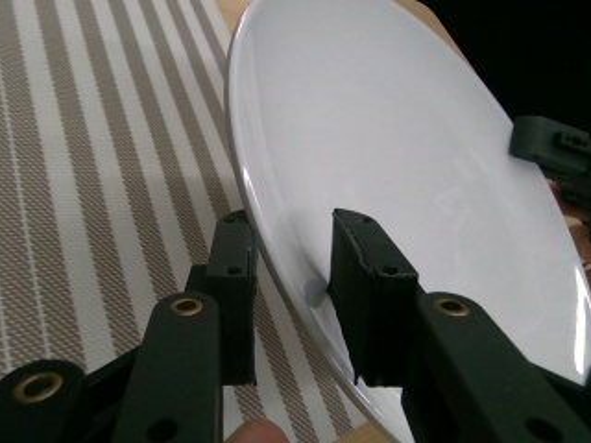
> I want to know how far the surface at [187, 65] is from the camera.
Approx. 26.4 cm
> i need the depth for the surface at [521, 299]
Approx. 19.9 cm
> How far is the surface at [239, 109] away from the surface at [521, 299]?
Approx. 17.0 cm
> Estimate the distance from the camera to the surface at [398, 281].
Approx. 7.3 cm
> How much distance separates the camera from the surface at [159, 333]?
Approx. 6.0 cm
> between the surface at [494, 174] and the surface at [344, 287] which is further from camera
The surface at [494, 174]
> Estimate depth: the surface at [239, 109].
Approx. 9.7 cm
